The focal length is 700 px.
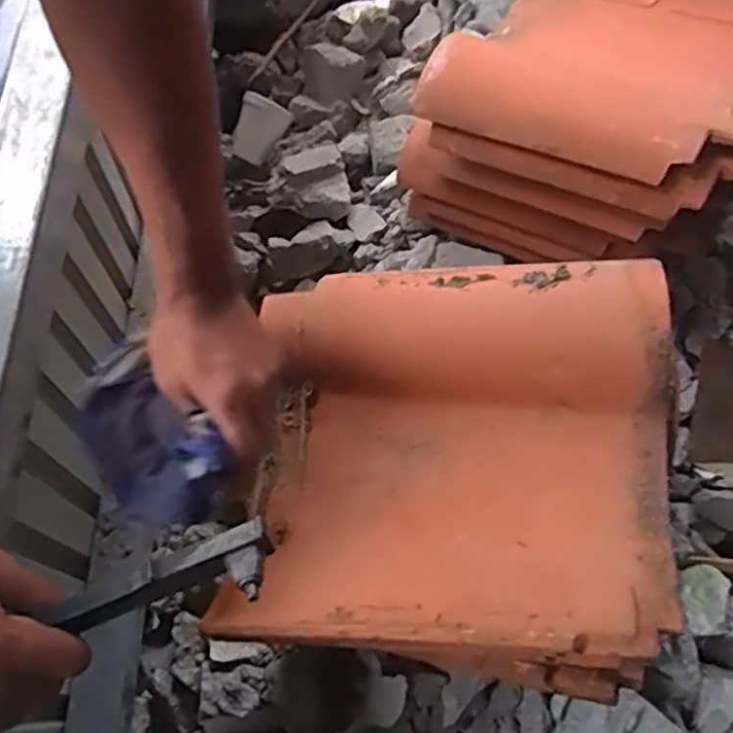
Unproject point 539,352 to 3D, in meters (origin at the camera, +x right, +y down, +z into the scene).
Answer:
(0.135, -0.011, 0.547)

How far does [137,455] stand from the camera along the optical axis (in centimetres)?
48.1

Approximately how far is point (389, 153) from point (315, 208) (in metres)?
0.130

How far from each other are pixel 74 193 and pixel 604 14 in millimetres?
627

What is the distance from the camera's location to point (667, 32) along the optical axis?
2.575 feet

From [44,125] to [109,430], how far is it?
0.237 meters

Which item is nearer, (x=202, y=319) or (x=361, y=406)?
(x=202, y=319)

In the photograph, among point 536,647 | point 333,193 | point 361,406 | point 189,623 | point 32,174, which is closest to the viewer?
point 536,647

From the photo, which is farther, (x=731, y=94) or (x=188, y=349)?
(x=731, y=94)

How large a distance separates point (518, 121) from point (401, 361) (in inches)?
11.47

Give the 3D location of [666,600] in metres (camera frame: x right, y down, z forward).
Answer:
(0.202, 0.157, 0.464)

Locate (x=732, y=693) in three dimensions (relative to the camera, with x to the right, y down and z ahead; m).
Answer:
(0.384, 0.343, 0.720)

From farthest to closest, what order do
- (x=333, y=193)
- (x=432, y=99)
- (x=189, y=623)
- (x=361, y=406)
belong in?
(x=333, y=193) > (x=189, y=623) > (x=432, y=99) > (x=361, y=406)

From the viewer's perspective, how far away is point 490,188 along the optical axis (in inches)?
30.09

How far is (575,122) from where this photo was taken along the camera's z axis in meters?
0.685

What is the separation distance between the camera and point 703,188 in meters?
0.653

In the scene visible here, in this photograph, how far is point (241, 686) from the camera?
0.746m

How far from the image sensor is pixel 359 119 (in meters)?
1.081

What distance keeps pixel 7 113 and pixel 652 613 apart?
58.5cm

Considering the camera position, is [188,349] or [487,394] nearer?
[188,349]

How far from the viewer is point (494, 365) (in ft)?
1.839

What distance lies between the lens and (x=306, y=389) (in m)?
0.590

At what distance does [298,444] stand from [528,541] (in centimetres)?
20.0
